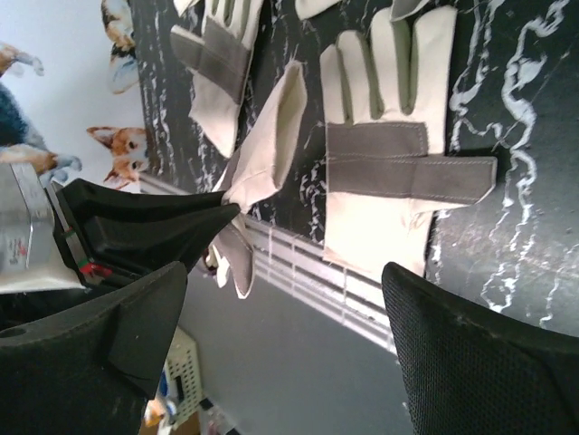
| point column 66, row 278 depth estimate | 0.195 meters |
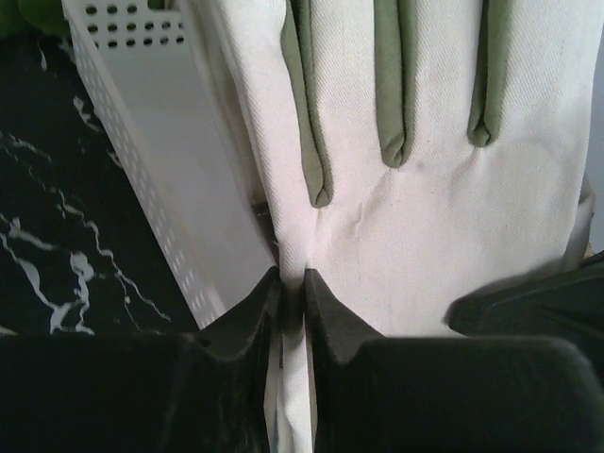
| point column 309, row 23 depth estimate | 0.117 meters |
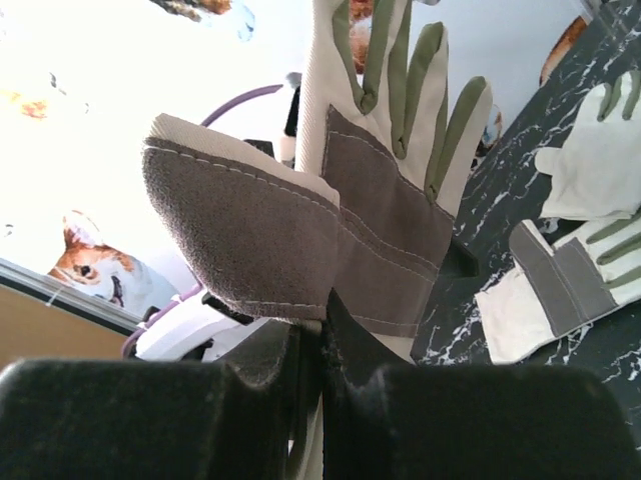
| point column 59, row 16 depth estimate | 0.581 meters |
